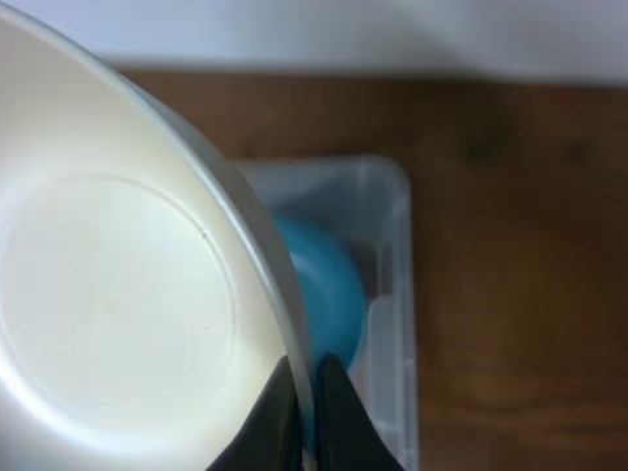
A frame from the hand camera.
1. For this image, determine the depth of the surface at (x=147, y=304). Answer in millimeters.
~138 mm.
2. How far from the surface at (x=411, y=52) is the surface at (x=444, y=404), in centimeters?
~33.0 cm.
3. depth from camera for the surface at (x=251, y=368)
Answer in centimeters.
~13.1 cm.
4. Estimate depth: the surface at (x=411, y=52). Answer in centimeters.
~41.6 cm.
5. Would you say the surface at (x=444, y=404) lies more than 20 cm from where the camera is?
Yes.
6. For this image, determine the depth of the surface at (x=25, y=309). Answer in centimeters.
~14.5 cm.
